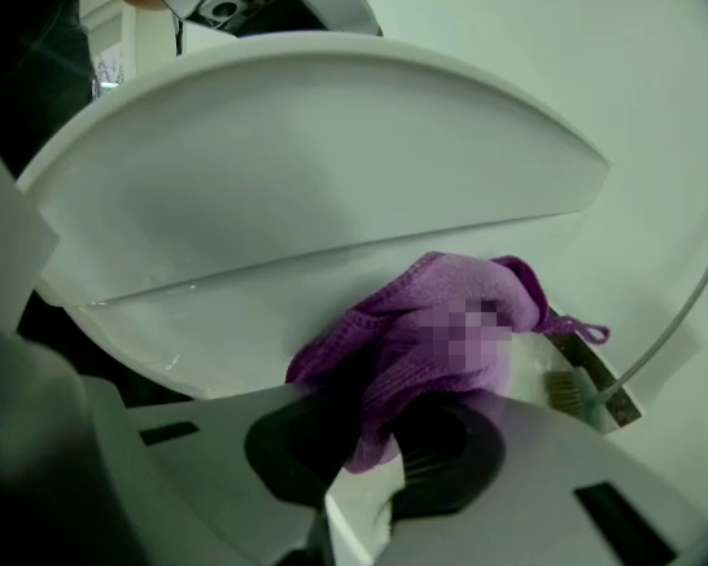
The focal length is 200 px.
the spot at <466, 372> camera depth - 7.2 centimeters
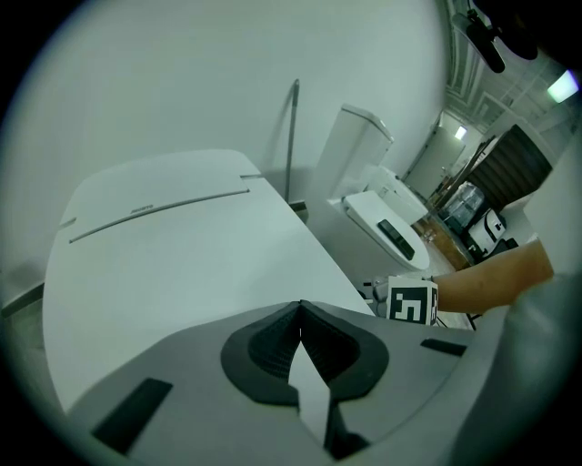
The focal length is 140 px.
the spot at <235, 132> camera depth - 44.8 centimeters
